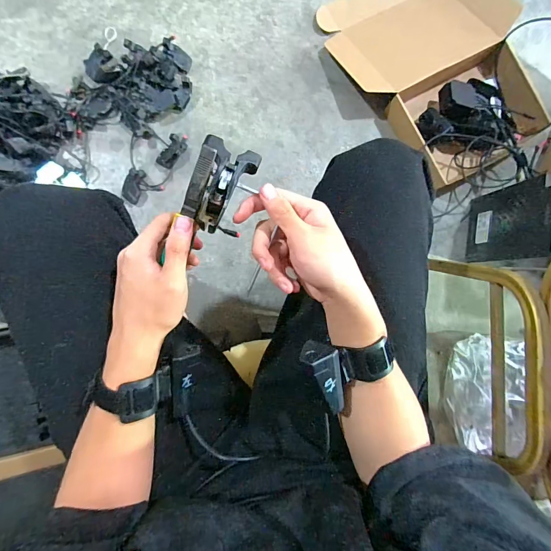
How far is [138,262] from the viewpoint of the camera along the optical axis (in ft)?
1.016

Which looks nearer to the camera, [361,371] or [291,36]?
[361,371]

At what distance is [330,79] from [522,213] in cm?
56.6

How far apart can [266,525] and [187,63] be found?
92.7 cm

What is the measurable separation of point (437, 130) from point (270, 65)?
0.448 metres

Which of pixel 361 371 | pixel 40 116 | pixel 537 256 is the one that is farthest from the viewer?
pixel 40 116

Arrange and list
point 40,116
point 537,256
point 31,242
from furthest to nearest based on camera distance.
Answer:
point 31,242 → point 40,116 → point 537,256

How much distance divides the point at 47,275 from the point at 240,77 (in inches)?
27.91

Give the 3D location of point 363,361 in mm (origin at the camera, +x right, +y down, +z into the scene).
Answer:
(82, 78, 309)

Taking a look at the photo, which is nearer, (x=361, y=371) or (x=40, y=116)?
(x=361, y=371)

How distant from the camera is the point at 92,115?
82.0cm

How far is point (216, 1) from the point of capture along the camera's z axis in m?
0.800

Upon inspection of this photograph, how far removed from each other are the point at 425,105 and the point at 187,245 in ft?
2.894

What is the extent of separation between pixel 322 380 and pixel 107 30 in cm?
95.9

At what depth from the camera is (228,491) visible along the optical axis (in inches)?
14.29

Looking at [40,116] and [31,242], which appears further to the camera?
[31,242]

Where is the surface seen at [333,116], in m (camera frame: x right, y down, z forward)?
(0.154, -0.422, 0.858)

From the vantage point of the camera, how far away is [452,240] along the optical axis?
2.941 feet

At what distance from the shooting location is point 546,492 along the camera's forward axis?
0.455 meters

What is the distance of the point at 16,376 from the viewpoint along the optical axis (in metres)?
0.862

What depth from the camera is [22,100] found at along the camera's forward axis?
77.6 centimetres

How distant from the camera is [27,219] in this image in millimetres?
852

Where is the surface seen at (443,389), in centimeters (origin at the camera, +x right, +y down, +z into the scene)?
(43.4, 29.1, 85.8)
